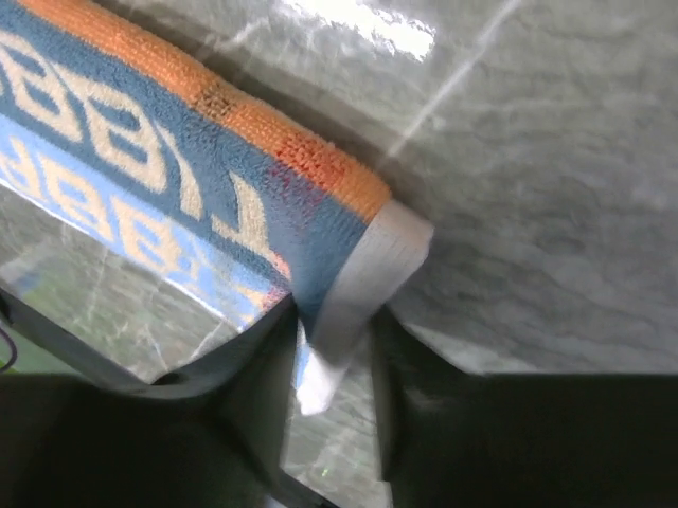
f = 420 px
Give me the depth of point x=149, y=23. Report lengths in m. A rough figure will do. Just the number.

0.12

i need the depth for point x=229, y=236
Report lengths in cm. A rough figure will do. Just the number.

14

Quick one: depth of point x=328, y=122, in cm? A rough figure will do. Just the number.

11

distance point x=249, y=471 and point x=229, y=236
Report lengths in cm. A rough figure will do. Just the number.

8

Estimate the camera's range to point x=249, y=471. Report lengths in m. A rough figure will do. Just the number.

0.07

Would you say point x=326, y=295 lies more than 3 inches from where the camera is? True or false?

True.

